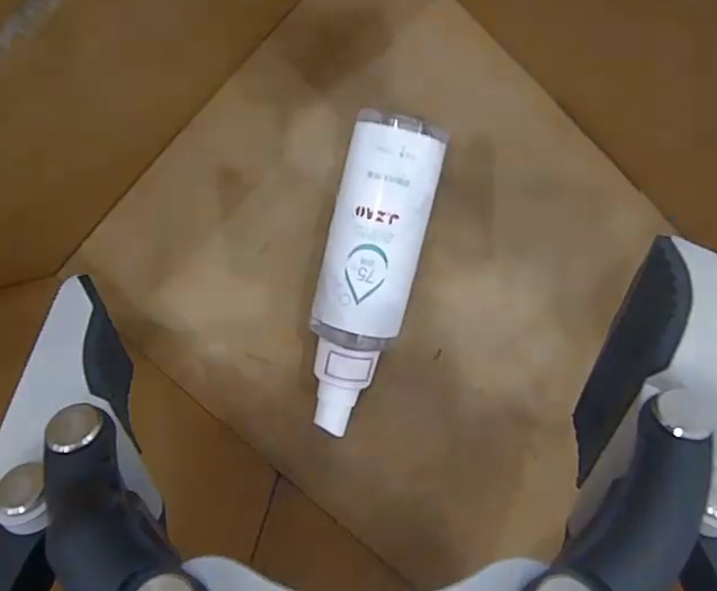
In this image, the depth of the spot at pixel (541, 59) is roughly 22 centimetres.
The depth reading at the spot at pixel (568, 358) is 27 centimetres.
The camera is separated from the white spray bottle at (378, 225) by 22 centimetres.
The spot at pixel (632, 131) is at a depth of 21 centimetres.
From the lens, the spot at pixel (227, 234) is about 26 centimetres away.
